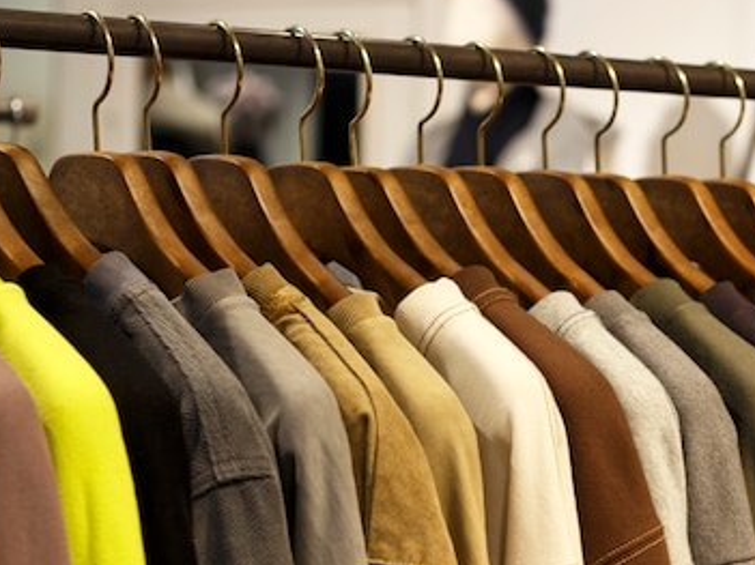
depth to the wooden hanger near (261, 207): 2.03 metres.
